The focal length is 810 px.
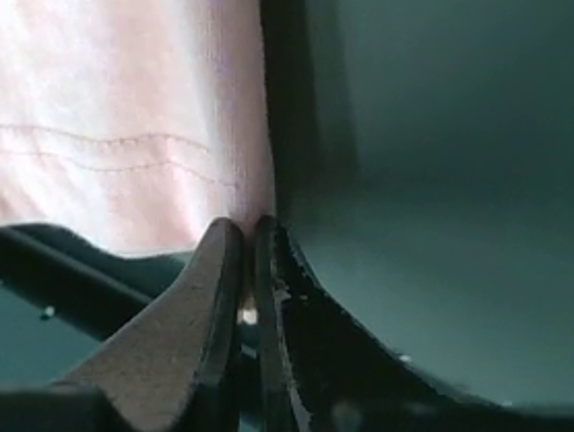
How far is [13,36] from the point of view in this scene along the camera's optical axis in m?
0.168

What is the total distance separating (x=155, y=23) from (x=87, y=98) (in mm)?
27

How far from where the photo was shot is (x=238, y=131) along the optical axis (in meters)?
0.142

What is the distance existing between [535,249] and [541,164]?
1.6 centimetres

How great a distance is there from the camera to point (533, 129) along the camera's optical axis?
0.118 metres

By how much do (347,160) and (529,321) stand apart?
0.132ft

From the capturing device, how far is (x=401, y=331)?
0.156 metres

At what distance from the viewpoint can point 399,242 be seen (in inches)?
5.70

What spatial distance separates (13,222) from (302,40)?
10.2cm

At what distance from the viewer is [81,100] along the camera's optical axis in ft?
0.539

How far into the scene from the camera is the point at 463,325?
146mm

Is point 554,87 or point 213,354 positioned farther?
point 554,87

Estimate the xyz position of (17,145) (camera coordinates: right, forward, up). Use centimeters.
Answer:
(-6.2, 18.5, 1.6)

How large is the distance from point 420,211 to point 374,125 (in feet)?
0.056

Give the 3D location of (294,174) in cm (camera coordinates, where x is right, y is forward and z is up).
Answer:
(0.1, 15.1, 0.8)

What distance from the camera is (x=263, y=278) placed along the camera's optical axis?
0.114m

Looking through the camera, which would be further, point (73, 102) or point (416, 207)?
point (73, 102)

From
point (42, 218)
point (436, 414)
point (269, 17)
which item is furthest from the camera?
point (42, 218)

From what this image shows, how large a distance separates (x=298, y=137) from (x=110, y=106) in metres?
0.041

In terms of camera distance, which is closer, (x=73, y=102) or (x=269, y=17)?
(x=269, y=17)

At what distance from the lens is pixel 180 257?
193 millimetres

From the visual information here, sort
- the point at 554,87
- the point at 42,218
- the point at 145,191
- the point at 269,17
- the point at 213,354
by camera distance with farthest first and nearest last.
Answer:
the point at 42,218
the point at 145,191
the point at 269,17
the point at 554,87
the point at 213,354

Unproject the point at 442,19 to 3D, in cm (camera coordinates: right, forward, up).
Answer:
(2.3, 11.7, 2.9)
